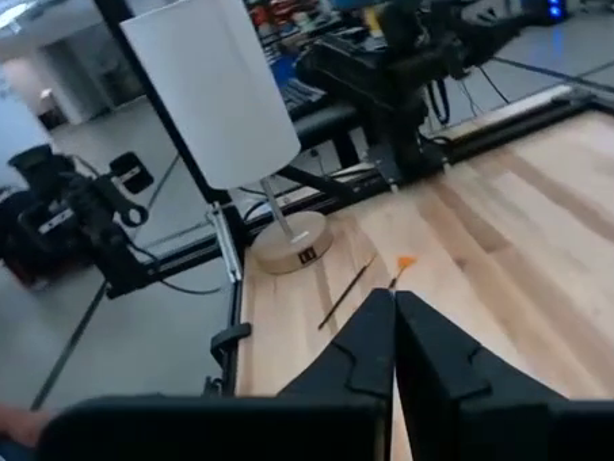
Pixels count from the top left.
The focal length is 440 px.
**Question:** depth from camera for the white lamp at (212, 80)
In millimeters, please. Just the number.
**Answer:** 577

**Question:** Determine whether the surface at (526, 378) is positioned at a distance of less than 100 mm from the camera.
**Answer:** Yes

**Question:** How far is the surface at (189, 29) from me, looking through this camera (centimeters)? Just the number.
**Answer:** 54

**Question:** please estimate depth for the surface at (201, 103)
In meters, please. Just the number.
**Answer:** 0.59

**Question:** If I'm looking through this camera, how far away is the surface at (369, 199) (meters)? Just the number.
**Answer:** 0.83

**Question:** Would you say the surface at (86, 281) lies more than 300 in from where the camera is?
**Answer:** No

